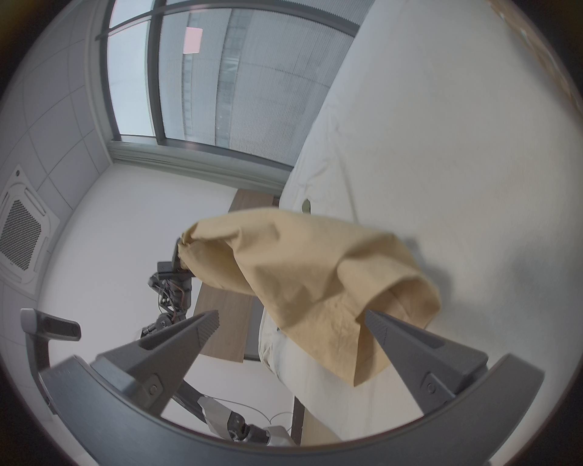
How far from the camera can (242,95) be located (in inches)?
42.95

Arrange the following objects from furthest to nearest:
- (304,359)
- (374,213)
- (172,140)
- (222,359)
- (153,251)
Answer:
(172,140) → (153,251) → (222,359) → (304,359) → (374,213)

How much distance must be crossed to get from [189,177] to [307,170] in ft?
5.025

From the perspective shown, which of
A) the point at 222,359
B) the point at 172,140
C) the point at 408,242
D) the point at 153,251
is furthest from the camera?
the point at 172,140

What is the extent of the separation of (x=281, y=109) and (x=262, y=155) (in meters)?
0.546

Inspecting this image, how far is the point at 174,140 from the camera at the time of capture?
4.717 ft

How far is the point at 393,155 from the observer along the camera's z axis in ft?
0.710

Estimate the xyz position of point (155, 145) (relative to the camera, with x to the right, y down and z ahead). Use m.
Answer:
(-1.526, -0.997, 1.282)

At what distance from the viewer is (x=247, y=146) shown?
1.544m

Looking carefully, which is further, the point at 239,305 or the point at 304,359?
the point at 239,305

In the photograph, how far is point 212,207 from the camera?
147.4 cm

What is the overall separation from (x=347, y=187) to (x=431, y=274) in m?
0.277

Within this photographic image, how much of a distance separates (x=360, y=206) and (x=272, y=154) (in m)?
1.590

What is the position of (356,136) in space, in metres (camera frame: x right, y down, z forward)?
(0.171, -0.254, 0.353)

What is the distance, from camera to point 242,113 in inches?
48.72

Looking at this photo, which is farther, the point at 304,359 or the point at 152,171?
the point at 152,171

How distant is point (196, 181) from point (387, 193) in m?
1.921

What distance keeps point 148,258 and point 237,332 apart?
0.959m

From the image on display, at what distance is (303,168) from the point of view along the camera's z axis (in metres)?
0.910

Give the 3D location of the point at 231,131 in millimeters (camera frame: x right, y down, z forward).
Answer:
(-613, -1055, 1398)

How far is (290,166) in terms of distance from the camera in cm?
168.3

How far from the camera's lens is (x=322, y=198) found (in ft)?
1.637

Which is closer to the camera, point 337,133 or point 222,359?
point 337,133
